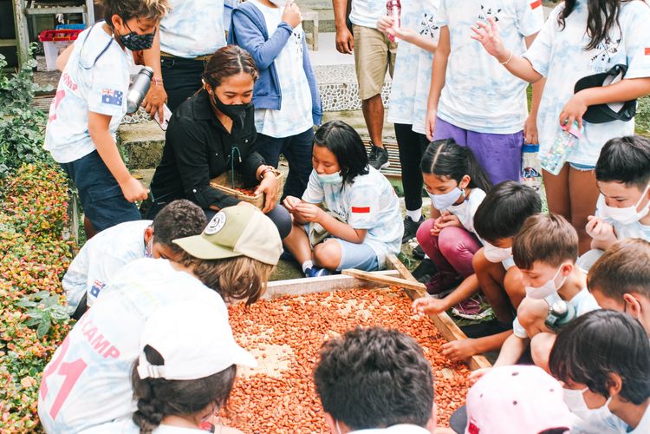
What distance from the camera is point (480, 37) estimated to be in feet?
11.2

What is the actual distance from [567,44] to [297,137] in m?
1.78

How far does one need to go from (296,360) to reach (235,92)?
1413mm

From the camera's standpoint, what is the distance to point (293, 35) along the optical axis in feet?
14.0

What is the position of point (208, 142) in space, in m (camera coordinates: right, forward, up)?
(-0.63, 3.81, 0.40)

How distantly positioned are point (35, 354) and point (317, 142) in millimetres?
1865

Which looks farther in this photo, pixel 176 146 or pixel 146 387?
pixel 176 146

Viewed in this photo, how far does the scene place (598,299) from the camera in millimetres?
2344

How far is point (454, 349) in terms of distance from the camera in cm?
305

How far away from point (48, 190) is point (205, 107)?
0.99m

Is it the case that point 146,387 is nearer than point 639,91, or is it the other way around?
point 146,387

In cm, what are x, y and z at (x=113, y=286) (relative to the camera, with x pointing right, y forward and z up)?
(-66, 221, -21)

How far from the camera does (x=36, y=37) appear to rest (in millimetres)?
6953

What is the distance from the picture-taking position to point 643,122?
691cm

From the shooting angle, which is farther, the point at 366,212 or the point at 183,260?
the point at 366,212

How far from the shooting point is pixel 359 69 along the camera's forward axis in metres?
5.11

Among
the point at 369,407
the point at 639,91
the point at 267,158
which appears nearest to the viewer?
the point at 369,407

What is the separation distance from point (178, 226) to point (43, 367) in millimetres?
680

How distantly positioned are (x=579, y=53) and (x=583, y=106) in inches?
10.2

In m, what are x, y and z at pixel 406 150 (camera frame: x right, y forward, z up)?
(0.52, 4.52, 0.42)

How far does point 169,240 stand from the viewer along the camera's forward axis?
2598 millimetres

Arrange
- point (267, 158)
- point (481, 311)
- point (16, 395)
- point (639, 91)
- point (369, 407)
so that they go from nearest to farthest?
point (369, 407), point (16, 395), point (639, 91), point (481, 311), point (267, 158)

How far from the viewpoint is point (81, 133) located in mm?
3340
